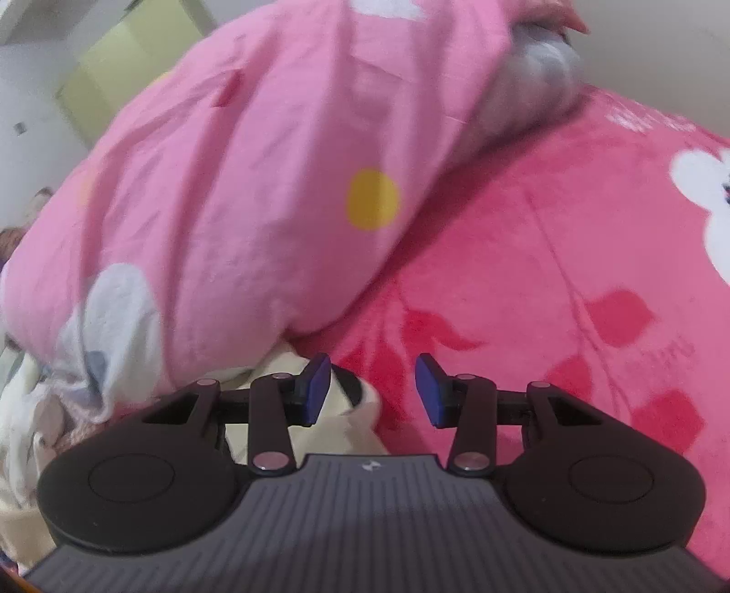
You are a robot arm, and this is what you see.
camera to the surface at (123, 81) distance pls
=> 1275 mm
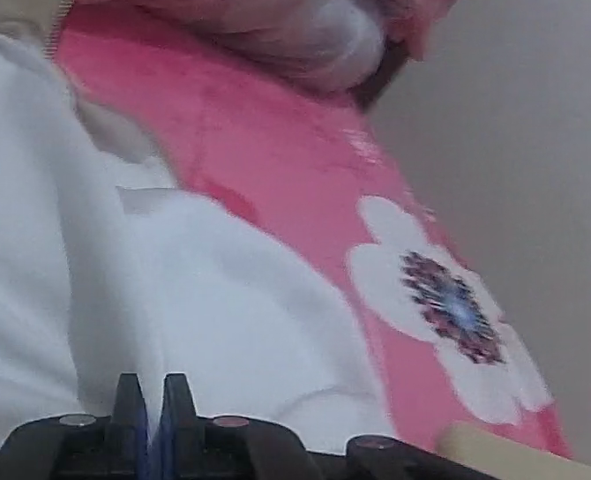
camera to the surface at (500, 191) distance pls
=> 1536 mm
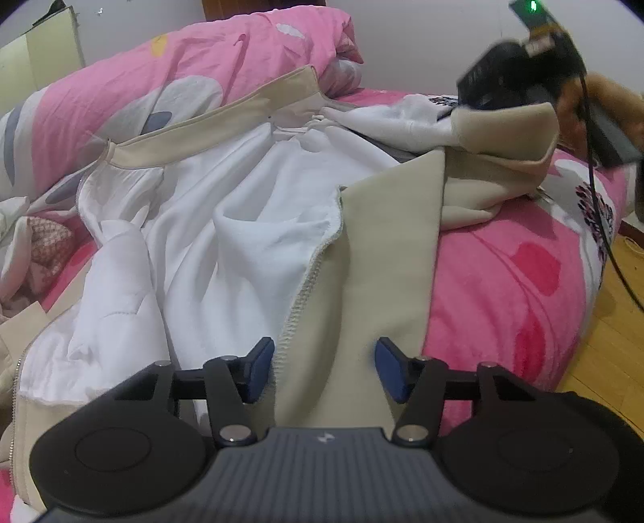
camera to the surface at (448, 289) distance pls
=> 186 mm
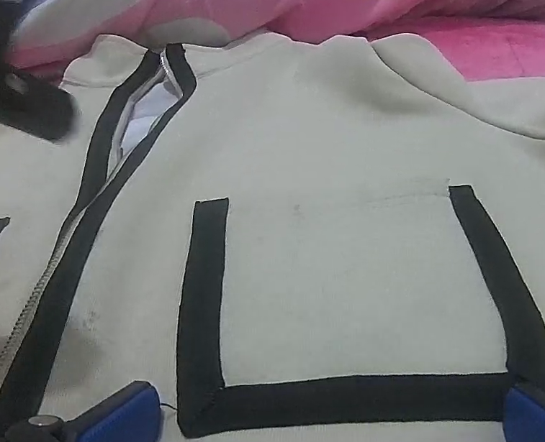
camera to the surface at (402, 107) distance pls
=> 305 mm
